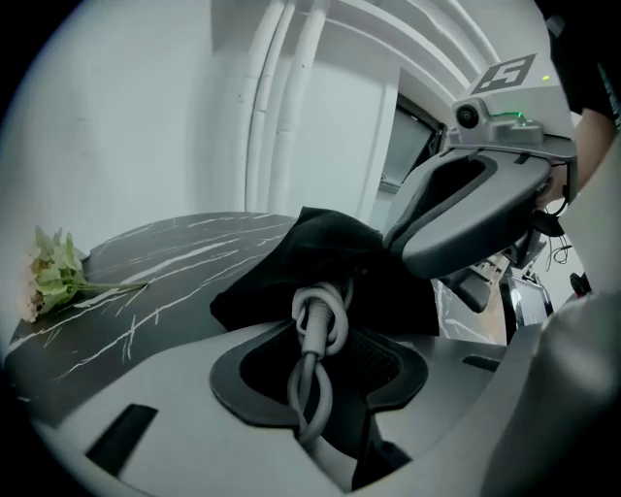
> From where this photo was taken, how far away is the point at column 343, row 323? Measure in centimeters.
9.4 centimeters
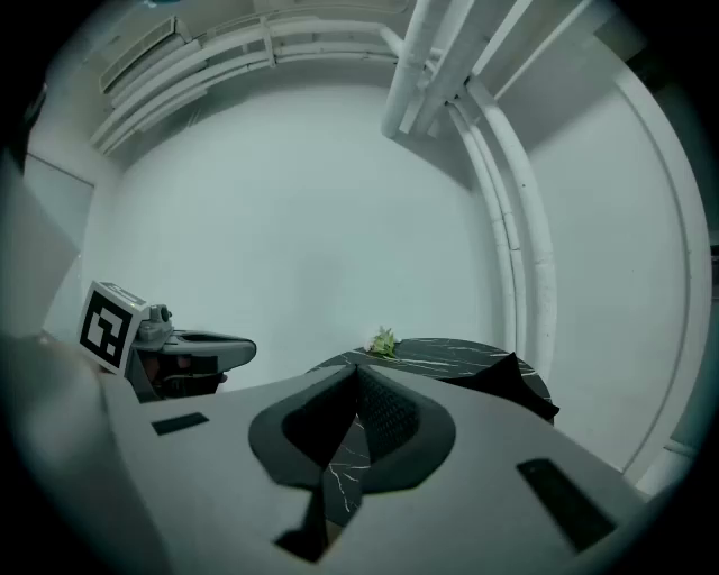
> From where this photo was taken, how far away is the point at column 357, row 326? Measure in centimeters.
84.5 centimeters
